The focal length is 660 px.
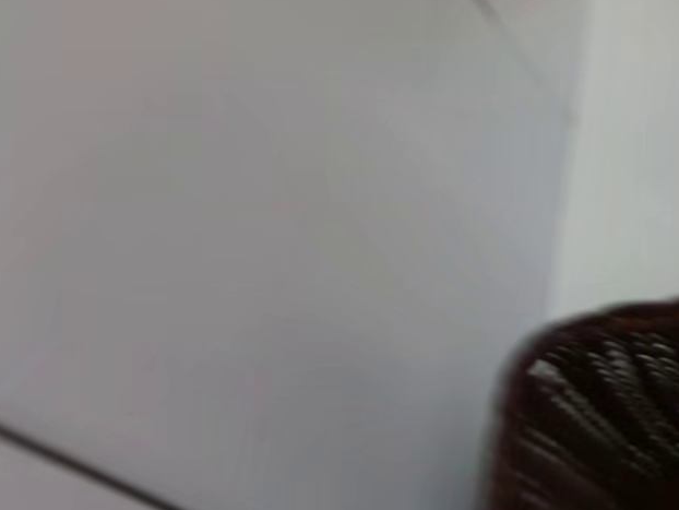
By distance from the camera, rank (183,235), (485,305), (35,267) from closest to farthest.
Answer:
(35,267)
(183,235)
(485,305)

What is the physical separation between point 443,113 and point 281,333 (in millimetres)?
204

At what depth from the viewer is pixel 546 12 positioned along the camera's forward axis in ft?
1.87

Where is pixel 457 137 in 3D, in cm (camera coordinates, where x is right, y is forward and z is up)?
(8.0, 45.0, 8.0)

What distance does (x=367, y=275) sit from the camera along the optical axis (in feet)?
1.20

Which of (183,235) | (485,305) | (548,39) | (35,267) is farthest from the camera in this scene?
(548,39)

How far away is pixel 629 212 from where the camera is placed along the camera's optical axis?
525mm

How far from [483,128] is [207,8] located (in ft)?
0.76

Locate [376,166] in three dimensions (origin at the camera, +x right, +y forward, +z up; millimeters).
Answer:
(21, 386, 51)

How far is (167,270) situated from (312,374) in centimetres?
9.4

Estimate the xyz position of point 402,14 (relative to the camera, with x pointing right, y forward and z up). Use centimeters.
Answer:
(4.0, 42.7, 15.3)

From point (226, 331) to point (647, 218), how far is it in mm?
360

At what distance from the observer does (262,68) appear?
13.16 inches

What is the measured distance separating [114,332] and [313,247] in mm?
116

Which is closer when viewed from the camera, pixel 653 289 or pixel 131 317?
pixel 131 317

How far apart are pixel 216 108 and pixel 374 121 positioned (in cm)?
11.3

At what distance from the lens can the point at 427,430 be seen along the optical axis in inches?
15.57

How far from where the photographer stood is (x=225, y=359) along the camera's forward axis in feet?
0.97

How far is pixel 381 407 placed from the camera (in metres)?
0.36

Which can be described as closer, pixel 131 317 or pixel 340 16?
pixel 131 317

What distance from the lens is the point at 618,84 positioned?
0.59 m

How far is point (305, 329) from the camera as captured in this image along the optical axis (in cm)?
33.1

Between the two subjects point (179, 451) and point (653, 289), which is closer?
point (179, 451)
